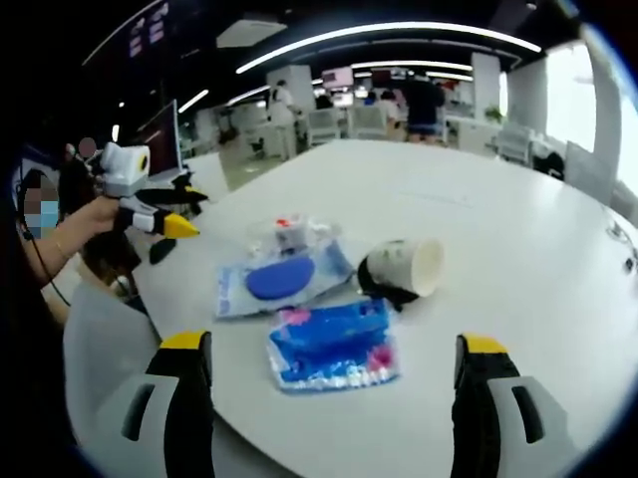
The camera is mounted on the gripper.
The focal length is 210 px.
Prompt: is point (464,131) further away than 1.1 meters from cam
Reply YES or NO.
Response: YES

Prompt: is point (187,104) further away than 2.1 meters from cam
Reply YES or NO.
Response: YES

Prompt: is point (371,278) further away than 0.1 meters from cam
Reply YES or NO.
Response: YES

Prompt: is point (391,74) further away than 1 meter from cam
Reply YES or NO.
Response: YES

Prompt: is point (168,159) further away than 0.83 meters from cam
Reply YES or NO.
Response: NO

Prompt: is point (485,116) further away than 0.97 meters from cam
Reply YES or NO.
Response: YES

